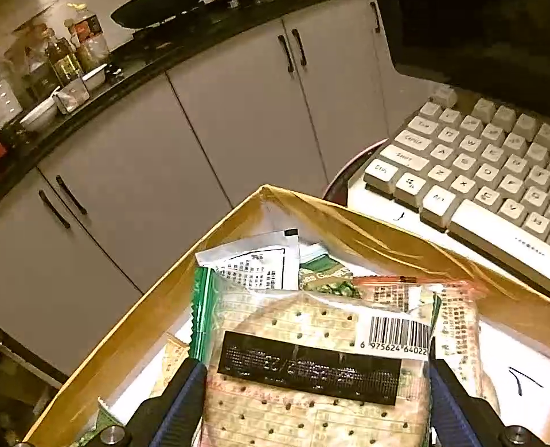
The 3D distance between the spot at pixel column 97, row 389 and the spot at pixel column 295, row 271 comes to 15.0 cm.
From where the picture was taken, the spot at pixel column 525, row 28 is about 17.9 cm away.
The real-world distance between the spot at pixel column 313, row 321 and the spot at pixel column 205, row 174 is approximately 90.1 cm.
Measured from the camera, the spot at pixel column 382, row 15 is 27.2 cm away.
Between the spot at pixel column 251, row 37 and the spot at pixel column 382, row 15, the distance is 70.1 cm.
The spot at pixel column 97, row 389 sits 19.1 cm from the camera.
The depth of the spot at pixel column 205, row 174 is 96.9 cm.
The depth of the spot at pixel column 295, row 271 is 19.8 cm.
